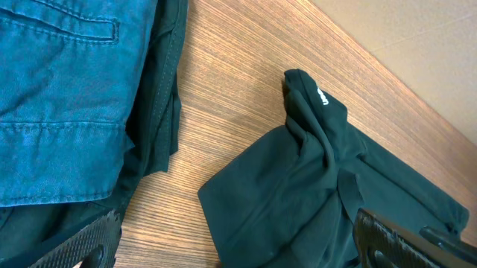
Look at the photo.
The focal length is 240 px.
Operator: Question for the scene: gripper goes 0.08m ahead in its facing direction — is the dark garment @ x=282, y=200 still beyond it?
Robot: Yes.
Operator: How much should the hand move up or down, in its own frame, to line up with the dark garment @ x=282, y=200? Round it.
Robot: Down: 0.11m.
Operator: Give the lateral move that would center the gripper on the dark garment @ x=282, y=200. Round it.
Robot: Right: 0.05m.
